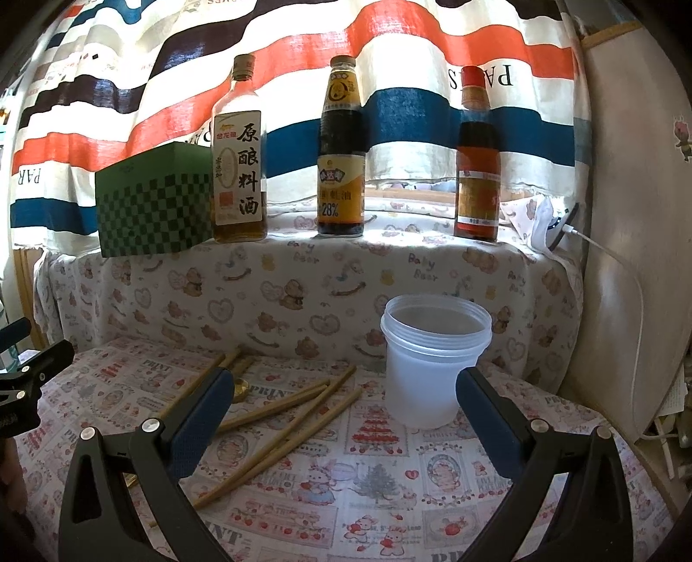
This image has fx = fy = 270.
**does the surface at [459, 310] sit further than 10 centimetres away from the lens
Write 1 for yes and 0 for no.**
1

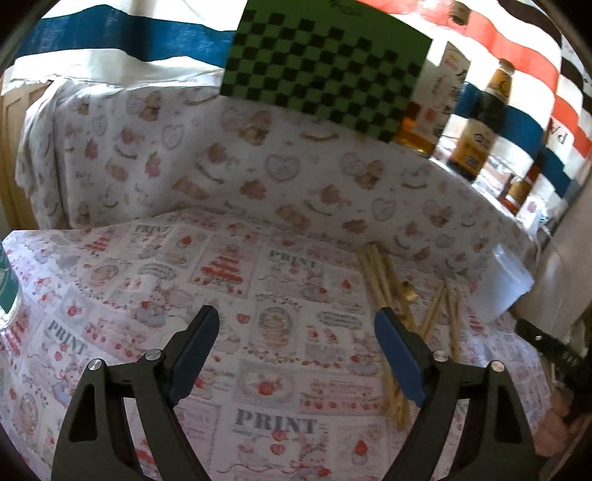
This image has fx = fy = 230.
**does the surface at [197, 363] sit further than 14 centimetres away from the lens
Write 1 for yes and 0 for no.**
0

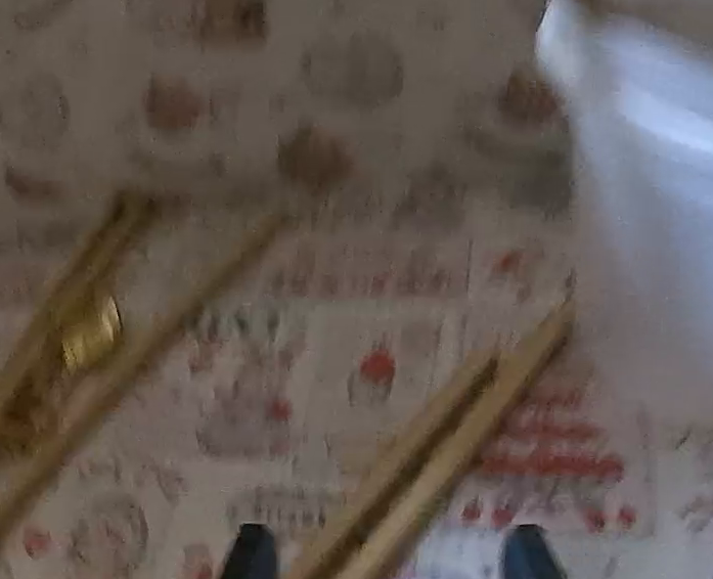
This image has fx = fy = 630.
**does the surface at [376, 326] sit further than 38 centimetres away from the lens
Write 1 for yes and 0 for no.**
0

